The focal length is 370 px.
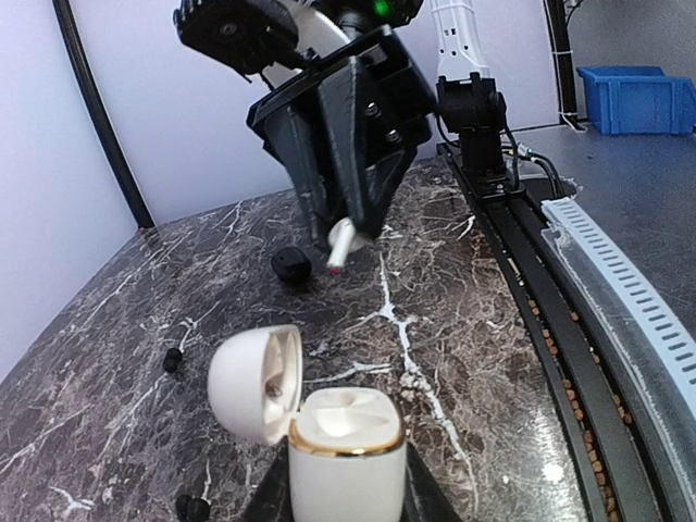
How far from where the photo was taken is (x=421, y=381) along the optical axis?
0.253 m

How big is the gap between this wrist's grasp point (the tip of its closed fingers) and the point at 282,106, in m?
0.164

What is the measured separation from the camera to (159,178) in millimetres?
822

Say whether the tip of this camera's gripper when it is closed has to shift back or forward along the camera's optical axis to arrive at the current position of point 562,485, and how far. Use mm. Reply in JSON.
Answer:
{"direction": "forward", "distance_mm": 62}

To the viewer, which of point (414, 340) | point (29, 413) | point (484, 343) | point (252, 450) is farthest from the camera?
point (29, 413)

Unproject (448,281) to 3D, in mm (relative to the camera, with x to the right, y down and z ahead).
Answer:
(104, 17, 343)

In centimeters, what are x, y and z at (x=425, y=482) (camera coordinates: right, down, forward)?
(1.9, 4.7, 7.0)

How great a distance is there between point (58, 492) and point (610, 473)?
0.418 metres

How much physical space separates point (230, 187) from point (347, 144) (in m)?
0.720

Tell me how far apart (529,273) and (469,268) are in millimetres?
60

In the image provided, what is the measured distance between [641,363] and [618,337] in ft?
0.096

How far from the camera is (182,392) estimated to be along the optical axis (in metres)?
0.306

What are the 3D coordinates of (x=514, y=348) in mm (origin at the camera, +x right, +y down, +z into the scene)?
(130, 63, 250)

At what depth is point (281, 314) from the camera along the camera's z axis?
370mm

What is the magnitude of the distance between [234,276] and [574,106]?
2.363 ft

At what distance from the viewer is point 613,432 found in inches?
6.57

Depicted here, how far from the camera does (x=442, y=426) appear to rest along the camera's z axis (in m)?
0.217

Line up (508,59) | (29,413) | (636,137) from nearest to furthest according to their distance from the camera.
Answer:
(29,413) < (636,137) < (508,59)

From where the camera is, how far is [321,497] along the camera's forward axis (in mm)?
52

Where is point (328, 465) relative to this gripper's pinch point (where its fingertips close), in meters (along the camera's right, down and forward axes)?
(-0.004, -0.022, -0.039)

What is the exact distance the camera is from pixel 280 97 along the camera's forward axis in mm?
188

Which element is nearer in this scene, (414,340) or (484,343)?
(484,343)

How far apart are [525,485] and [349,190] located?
0.601ft

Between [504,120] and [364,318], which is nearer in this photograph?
[364,318]

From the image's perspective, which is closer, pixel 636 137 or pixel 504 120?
pixel 504 120

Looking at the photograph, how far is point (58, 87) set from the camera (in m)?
0.606

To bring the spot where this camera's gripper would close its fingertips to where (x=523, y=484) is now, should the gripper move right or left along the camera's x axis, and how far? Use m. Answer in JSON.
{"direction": "right", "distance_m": 0.100}
